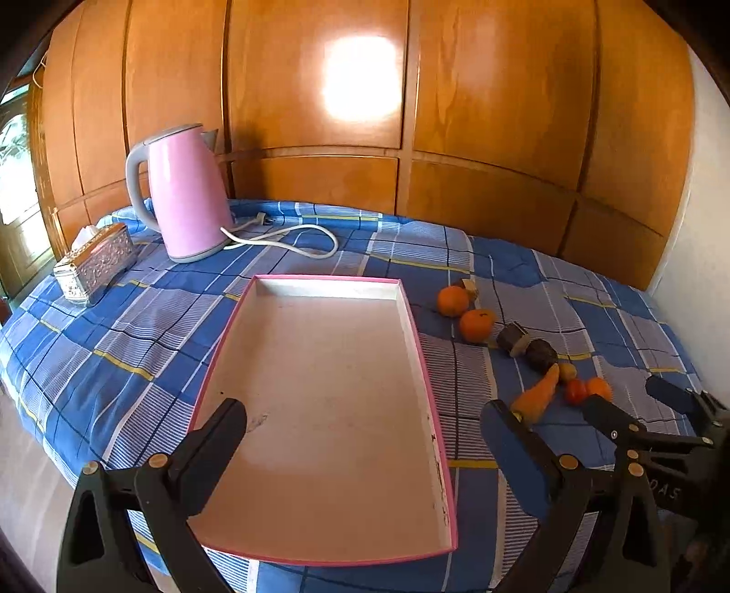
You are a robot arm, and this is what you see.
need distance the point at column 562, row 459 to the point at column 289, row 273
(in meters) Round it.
0.40 m
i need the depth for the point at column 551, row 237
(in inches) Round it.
20 in
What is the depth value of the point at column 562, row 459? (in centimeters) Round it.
6 cm
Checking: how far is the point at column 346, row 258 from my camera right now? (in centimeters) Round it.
43 cm
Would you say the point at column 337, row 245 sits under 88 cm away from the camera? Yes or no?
yes
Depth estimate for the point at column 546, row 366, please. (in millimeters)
268 mm
